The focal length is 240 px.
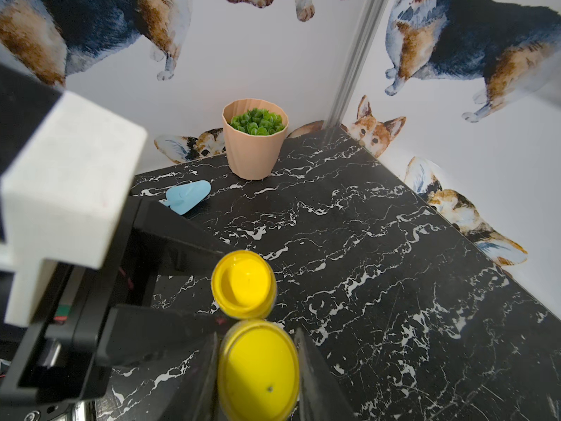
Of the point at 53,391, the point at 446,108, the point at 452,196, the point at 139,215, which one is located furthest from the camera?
the point at 452,196

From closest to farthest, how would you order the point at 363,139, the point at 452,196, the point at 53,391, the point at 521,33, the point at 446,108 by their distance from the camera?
the point at 53,391 → the point at 521,33 → the point at 446,108 → the point at 452,196 → the point at 363,139

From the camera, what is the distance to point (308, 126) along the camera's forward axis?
72.1 centimetres

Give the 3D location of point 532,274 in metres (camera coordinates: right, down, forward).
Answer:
(0.486, 0.116, 0.500)

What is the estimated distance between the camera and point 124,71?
15.77 inches

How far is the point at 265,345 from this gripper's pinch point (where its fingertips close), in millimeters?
9

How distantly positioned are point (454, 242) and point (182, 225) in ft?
1.886

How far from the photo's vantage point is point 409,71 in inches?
22.48

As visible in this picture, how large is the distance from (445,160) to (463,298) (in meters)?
0.289

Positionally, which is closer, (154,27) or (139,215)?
(139,215)

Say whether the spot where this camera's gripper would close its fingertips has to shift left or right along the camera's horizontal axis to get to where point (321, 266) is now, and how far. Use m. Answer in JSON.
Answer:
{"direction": "right", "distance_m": 0.078}

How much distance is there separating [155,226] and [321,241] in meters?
0.369

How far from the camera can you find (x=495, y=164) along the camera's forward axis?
19.93 inches

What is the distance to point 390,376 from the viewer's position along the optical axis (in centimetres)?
34.1

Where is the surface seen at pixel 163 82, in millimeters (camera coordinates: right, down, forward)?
(-230, -233, 445)

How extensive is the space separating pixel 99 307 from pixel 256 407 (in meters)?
0.076

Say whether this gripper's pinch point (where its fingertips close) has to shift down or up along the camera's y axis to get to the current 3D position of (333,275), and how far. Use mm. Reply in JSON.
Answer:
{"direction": "down", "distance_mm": 54}

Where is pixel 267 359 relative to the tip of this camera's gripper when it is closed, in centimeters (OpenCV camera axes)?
(0.2, -0.1, -0.9)

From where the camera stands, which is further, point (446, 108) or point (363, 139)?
point (363, 139)

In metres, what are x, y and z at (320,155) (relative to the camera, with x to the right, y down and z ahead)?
(0.100, -0.133, 0.623)

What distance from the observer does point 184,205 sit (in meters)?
0.443

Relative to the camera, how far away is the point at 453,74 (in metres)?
0.516

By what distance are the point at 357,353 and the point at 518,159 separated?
451 millimetres

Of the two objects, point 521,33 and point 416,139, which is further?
point 416,139

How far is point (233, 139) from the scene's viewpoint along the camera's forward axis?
0.448m

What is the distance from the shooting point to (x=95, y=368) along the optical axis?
0.332 ft

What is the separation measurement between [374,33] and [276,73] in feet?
0.854
